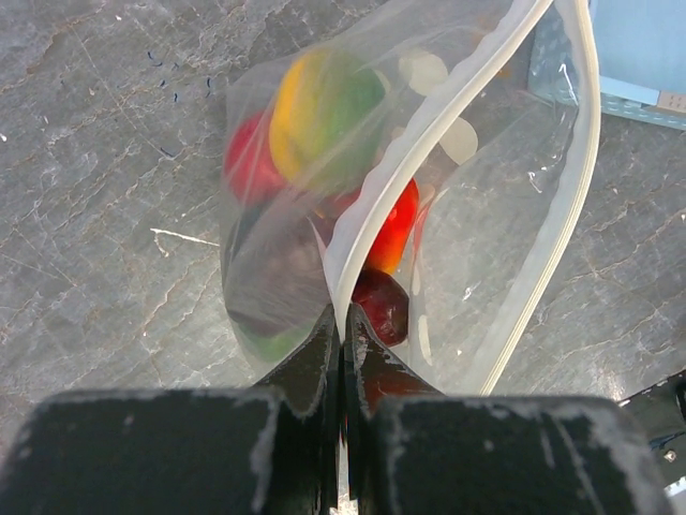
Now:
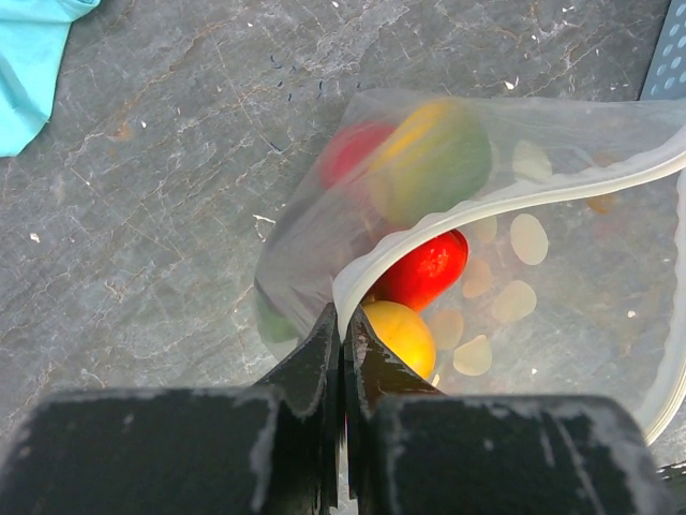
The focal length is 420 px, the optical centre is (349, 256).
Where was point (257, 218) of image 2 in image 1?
[156, 232]
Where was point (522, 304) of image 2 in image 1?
[440, 288]
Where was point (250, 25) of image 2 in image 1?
[119, 18]
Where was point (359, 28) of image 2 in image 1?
[243, 18]
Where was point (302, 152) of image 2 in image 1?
[197, 157]
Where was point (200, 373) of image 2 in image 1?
hidden
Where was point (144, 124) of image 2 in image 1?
[4, 138]
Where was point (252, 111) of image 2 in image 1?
[134, 115]
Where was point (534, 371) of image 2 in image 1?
[459, 352]
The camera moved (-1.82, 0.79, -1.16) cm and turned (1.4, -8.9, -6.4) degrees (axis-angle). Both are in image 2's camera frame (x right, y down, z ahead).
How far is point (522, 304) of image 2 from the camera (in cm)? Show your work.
In image 1: (440, 288)
Lens distortion: small
With the camera's turn undone = (440, 288) rotated by (-1.4, 8.9, 6.4) degrees = (506, 314)
Shift in x = 506 - 522 = -16 px
Pixels from centre = 506 - 349 = 157 px
Depth = (focal length · move right - pixels from centre · move ahead) / shift = (420 · (-1.82) - 157 · (-1.16)) / (-16) = (-764.4 - (-182.12)) / (-16) = -582.28 / (-16) = 36.4 cm
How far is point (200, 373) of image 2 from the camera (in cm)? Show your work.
In image 1: hidden, so can't triangulate
Depth by eye ≈ 38.3 cm
